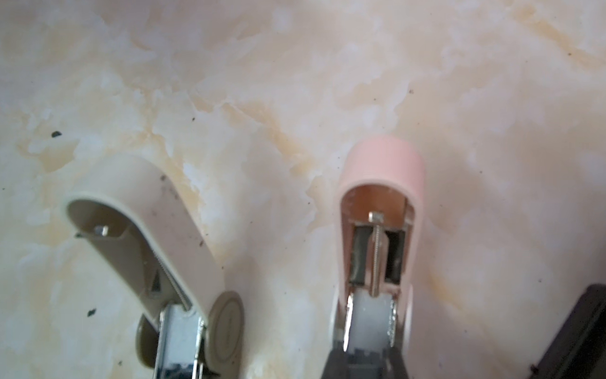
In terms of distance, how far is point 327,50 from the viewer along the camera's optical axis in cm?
17.1

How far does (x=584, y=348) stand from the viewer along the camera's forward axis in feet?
0.311

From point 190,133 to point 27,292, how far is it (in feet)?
0.314

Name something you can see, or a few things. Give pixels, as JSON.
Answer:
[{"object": "pink stapler", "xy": [381, 184]}]

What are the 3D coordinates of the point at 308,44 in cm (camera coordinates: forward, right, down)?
(17.5, 0.4, -7.4)

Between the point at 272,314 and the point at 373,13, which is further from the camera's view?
the point at 373,13

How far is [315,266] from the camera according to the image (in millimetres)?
139

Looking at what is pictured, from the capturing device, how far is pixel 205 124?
174mm

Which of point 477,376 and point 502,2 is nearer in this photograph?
point 477,376

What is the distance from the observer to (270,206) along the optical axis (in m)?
0.152

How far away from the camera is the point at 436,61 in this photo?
0.153 meters

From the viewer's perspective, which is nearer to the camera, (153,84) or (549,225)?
(549,225)

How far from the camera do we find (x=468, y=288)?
12.0cm

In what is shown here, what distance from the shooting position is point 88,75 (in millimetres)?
203

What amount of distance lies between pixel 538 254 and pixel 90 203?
151mm

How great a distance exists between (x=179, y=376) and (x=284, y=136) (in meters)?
0.100

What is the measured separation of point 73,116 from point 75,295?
3.52 inches

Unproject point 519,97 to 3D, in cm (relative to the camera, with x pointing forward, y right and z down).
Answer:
(13.6, 10.4, -4.2)
